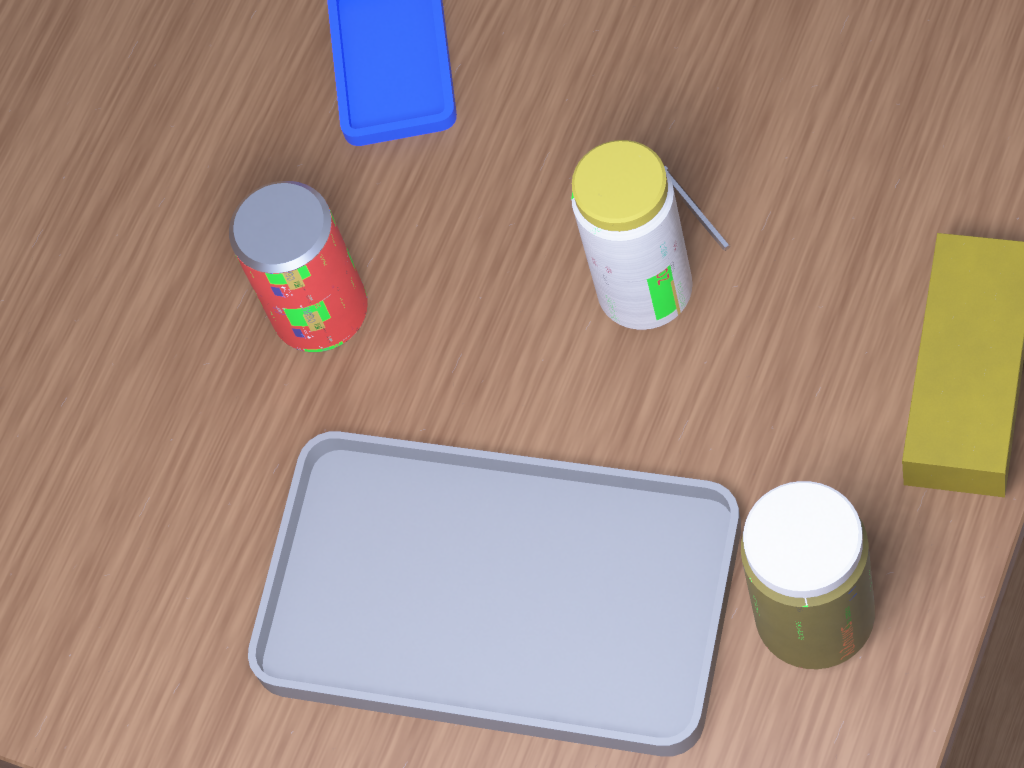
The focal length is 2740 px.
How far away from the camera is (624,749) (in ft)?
5.462

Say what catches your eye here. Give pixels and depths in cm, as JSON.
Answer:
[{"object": "hex key", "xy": [698, 213], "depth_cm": 181.2}, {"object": "block", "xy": [968, 368], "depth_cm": 169.8}]

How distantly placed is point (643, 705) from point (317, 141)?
47.3 cm

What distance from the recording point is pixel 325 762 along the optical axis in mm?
1694

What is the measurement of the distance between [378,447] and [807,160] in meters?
0.345

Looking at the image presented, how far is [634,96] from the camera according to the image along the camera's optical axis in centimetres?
186.4

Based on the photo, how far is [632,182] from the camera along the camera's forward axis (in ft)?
5.463

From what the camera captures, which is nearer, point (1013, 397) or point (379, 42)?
point (1013, 397)

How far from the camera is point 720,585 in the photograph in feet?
5.512

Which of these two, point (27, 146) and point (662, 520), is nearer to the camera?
point (662, 520)

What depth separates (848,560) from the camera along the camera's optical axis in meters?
1.555

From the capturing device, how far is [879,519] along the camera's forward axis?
5.596 ft

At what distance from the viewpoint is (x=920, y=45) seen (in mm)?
1846

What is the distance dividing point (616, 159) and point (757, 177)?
17.9 cm

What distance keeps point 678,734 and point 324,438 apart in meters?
0.306

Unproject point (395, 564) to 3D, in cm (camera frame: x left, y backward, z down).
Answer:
(7.4, -174.0, 11.4)

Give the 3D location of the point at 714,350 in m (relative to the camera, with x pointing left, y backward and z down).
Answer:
(-0.131, -1.773, -0.022)
